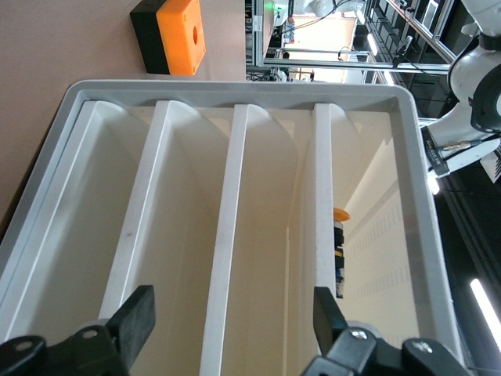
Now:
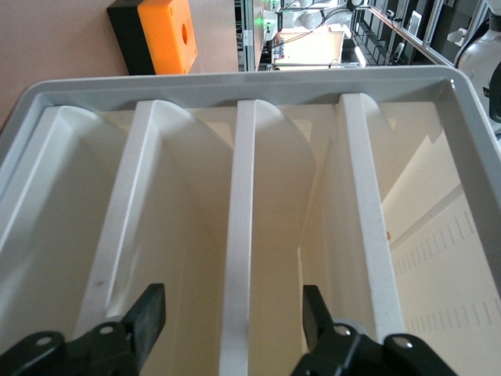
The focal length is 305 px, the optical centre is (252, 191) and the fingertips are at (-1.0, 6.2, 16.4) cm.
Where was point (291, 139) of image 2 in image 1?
[277, 136]
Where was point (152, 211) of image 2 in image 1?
[164, 187]
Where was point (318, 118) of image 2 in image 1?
[298, 120]
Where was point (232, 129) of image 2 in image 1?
[230, 125]
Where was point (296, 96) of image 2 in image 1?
[280, 103]
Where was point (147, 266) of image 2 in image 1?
[159, 235]
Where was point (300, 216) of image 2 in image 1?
[287, 199]
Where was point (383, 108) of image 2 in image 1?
[350, 115]
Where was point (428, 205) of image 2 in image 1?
[381, 195]
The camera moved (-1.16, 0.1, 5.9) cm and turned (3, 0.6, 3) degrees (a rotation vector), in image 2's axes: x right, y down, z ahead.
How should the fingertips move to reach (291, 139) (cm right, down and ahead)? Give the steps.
Match in image 1: (277, 136)
Lens distortion: small
Without the rotation = (277, 136) rotated by (-3, -0.6, -3) degrees = (271, 151)
Shift in x = 271 − 291 = -20 px
Pixels from centre = 271 − 252 = 19 px
Depth = (focal length × move right − pixels from centre × move ahead) / shift = (305 × (-1.16) − 19 × 5.9) / (-20) = (-353.8 − 112.1) / (-20) = -465.9 / (-20) = 23.3 cm
Right of the camera = (x − centre x) × depth / focal length = (291 − 252) × 23.3 / 305 = 3.0 cm
Down from the camera = (y − centre y) × depth / focal length = (139 − 191) × 23.3 / 305 = -4.0 cm
From the fingertips = (right, down, depth) − fingertips = (3.0, -4.0, 23.3) − (-1.0, 6.2, 16.4) = (4.0, -10.2, 6.9) cm
Between the fingers? no
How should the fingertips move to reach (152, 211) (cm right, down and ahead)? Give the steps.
Match in image 1: (164, 187)
Lens distortion: small, but the parallax is too slight for a reliable depth
Depth ≈ 19.2 cm
Right of the camera = (x − centre x) × depth / focal length = (152 − 252) × 19.2 / 305 = -6.3 cm
Down from the camera = (y − centre y) × depth / focal length = (211 − 191) × 19.2 / 305 = 1.3 cm
From the fingertips = (right, down, depth) − fingertips = (-6.3, 1.3, 19.2) − (-1.0, 6.2, 16.4) = (-5.3, -4.9, 2.8) cm
Between the fingers? no
